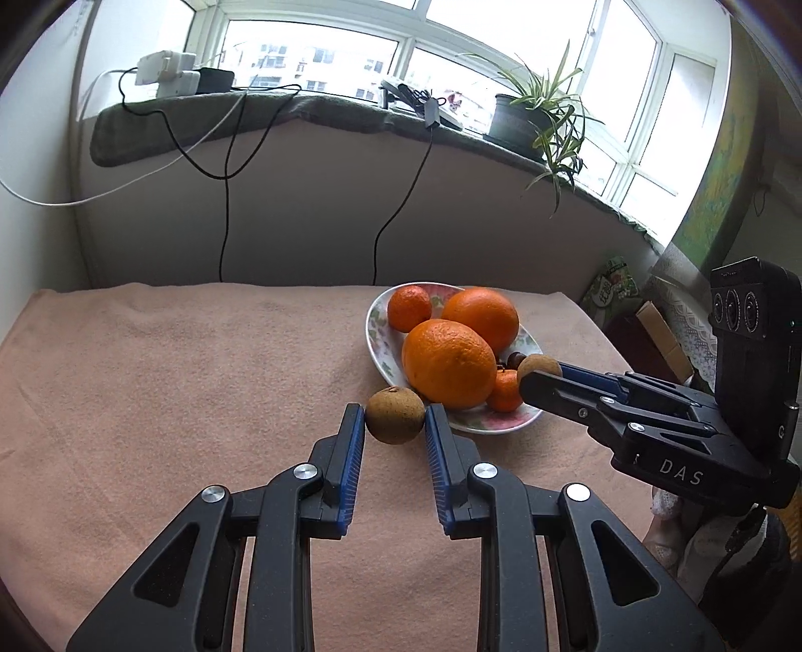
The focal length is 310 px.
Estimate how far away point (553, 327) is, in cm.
39.9
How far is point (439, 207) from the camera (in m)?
0.46
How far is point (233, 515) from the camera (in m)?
0.06
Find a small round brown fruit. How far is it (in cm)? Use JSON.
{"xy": [394, 411], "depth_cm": 11.5}
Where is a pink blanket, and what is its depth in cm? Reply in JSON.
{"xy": [138, 397], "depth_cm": 16.7}
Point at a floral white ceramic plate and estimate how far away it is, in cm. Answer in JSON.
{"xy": [385, 340], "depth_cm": 25.7}
